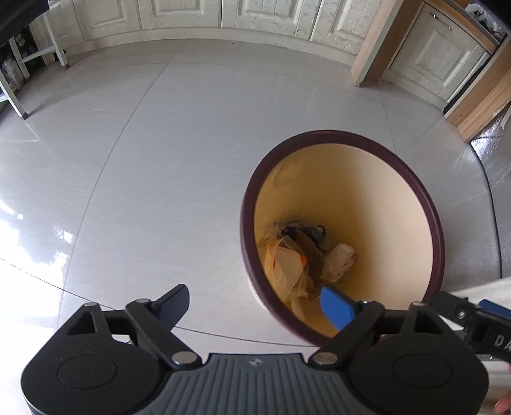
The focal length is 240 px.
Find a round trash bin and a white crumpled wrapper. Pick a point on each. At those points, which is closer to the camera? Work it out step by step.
Round trash bin: at (424, 204), depth: about 24.5 cm
White crumpled wrapper: at (339, 261), depth: about 40.9 cm
Comparison: 24.5 < 40.9
Closer to the camera: round trash bin
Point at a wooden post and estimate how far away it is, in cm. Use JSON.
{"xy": [370, 48], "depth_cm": 54.3}
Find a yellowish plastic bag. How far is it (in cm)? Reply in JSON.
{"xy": [287, 264], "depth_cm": 37.4}
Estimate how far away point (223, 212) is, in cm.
47.9
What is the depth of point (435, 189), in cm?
58.0
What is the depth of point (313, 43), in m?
0.678
